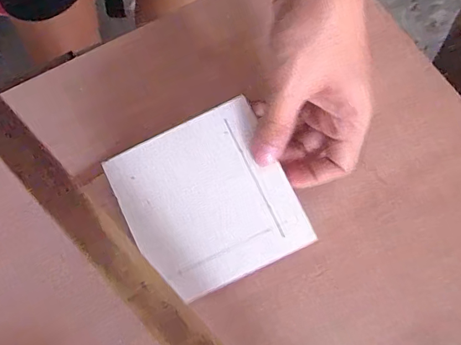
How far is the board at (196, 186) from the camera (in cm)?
28.7
